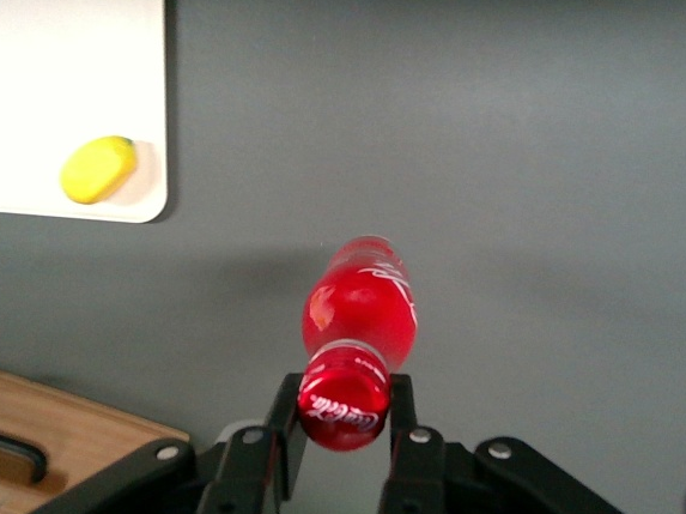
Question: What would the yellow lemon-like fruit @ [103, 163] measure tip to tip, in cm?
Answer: 8.2

